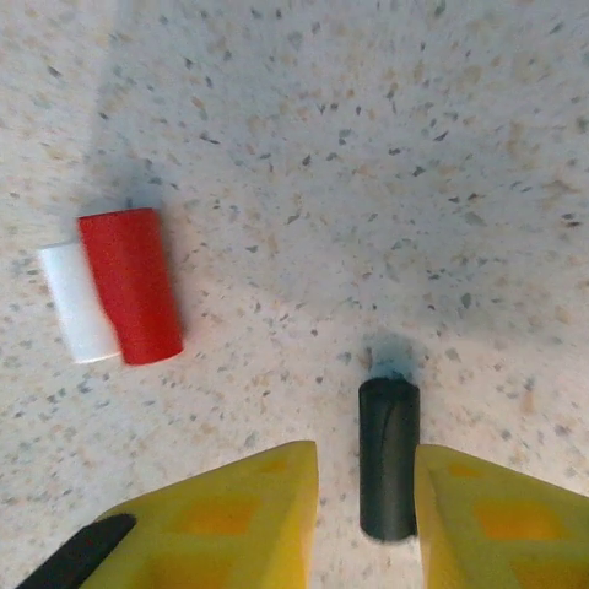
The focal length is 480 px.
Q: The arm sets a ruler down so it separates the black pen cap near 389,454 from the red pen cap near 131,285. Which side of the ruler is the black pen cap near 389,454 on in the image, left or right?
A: right
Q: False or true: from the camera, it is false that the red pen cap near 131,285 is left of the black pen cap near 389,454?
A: false
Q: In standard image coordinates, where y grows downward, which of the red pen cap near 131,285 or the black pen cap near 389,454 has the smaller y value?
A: the red pen cap
